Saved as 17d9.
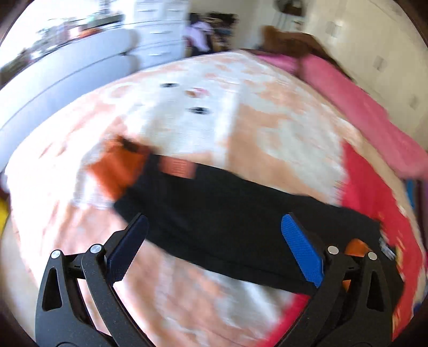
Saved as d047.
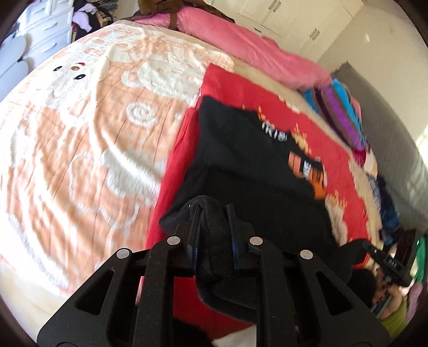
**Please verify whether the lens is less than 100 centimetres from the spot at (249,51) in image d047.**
Yes.

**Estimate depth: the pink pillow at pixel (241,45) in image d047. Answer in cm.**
About 64.4 centimetres.

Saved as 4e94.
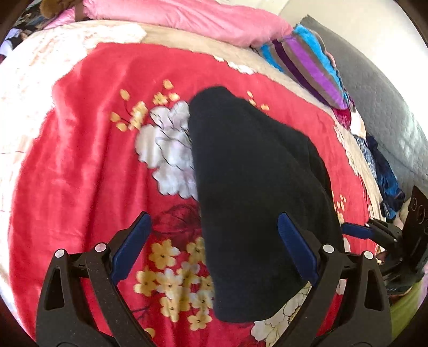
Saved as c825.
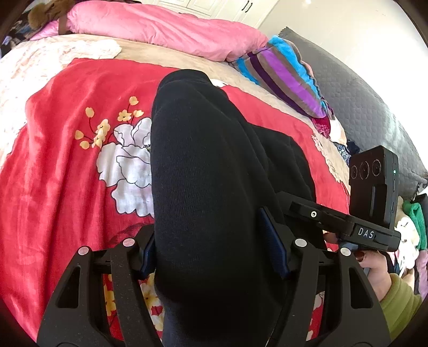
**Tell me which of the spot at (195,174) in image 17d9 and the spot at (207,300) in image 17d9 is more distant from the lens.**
The spot at (195,174) in image 17d9.

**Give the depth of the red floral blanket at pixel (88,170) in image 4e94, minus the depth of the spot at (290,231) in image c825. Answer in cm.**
4.7 centimetres.

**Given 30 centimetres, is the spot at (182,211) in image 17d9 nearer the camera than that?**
Yes.

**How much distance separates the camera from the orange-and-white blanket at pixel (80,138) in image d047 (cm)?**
About 20.5 centimetres.

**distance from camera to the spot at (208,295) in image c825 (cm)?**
About 7.1 centimetres.

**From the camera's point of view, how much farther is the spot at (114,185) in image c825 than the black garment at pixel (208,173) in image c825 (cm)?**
About 5.6 centimetres.

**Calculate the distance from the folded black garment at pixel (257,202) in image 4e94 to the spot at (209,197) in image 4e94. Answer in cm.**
About 3.9 centimetres.

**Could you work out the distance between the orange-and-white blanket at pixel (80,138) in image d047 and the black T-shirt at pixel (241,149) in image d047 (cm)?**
About 29.3 centimetres.

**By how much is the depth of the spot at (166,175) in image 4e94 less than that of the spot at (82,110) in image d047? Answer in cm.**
5.1 centimetres.

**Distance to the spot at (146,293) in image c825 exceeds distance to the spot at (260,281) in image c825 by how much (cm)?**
About 2.2 centimetres.

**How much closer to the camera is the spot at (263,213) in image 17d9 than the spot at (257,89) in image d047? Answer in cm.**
32.5 centimetres.

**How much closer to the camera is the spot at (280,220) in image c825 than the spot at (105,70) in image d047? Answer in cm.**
18.4 centimetres.

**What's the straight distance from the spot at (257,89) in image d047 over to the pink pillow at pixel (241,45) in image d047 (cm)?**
About 36.6 centimetres.

